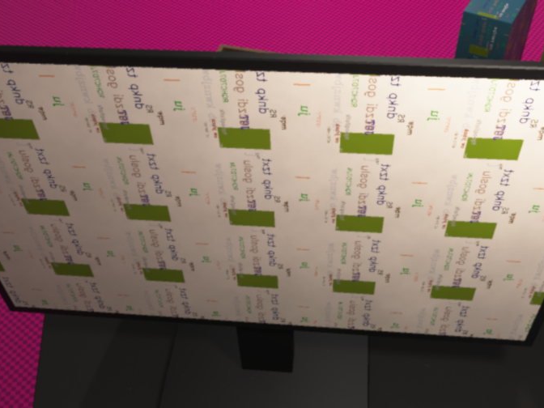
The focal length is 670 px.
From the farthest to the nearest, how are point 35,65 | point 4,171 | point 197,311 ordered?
point 197,311 > point 4,171 > point 35,65

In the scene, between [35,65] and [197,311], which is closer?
[35,65]

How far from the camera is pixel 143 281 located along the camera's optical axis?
607 mm

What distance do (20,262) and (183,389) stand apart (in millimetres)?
226

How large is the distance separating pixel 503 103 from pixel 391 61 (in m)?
0.08

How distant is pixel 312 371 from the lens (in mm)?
726

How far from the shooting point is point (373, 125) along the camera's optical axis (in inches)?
17.46

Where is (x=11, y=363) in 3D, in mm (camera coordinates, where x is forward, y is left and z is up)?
(1634, 631, -386)

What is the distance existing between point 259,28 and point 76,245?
210.9 centimetres

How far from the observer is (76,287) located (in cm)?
62.6

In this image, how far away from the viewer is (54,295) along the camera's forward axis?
63.9 centimetres

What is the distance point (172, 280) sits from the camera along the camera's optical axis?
601mm

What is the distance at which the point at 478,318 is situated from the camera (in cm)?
59.6

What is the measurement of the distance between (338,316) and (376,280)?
0.216ft

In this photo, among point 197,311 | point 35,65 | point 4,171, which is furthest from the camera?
point 197,311

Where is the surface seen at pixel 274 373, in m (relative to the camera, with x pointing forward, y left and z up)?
(0.726, -0.002, -0.183)

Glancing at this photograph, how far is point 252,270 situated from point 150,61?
0.22 metres

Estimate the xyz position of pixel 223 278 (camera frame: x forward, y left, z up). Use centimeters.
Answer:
(59.1, 4.3, -6.6)

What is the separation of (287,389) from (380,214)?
0.28 meters

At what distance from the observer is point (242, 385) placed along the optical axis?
71.7 centimetres

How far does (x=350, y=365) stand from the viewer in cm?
72.9

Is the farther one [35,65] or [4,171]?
[4,171]
